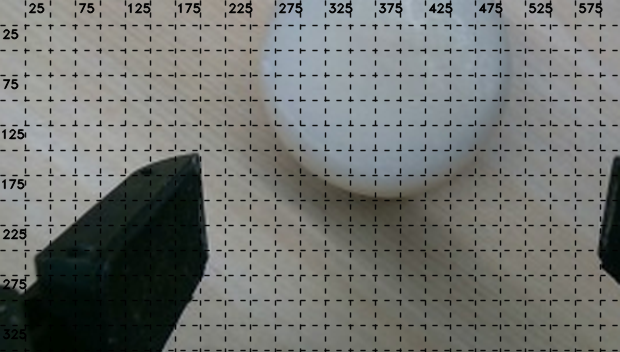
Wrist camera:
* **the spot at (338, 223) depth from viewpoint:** 15.7 cm.
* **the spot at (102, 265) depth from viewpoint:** 6.5 cm.
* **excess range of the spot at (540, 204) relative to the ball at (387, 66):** 3.3 cm.
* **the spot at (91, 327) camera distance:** 6.7 cm.
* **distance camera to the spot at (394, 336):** 15.5 cm.
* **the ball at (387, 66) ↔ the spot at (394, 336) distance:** 8.4 cm.
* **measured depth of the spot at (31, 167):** 16.4 cm.
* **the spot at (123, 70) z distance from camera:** 16.3 cm.
